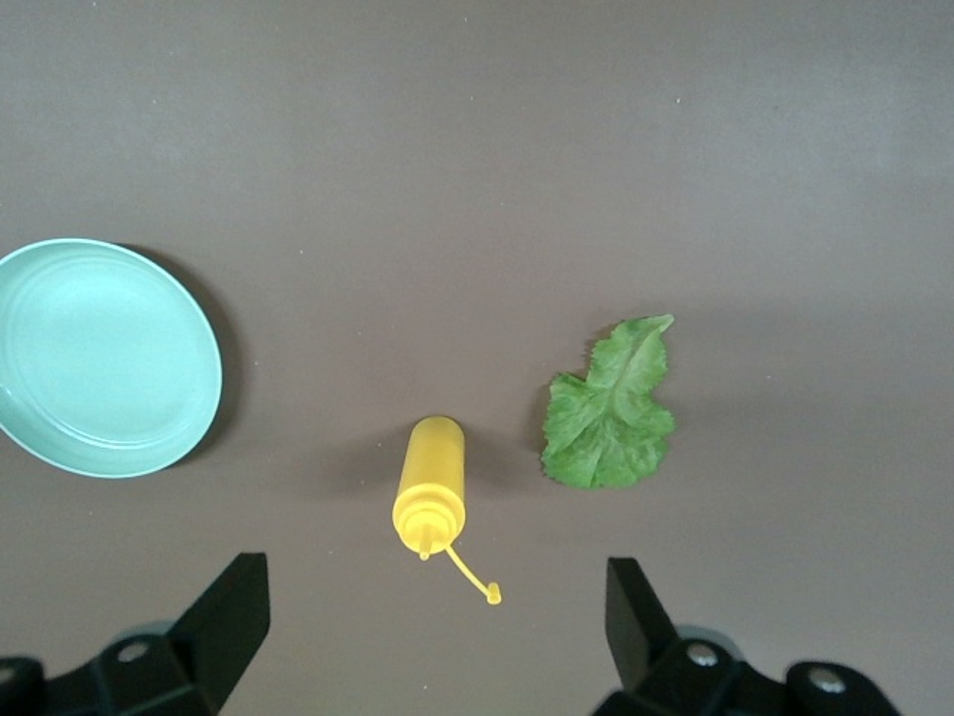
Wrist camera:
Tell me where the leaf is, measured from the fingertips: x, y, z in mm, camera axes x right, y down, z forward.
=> (118, -3, 336)
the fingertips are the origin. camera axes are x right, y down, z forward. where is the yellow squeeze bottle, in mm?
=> (-22, 37, 201)
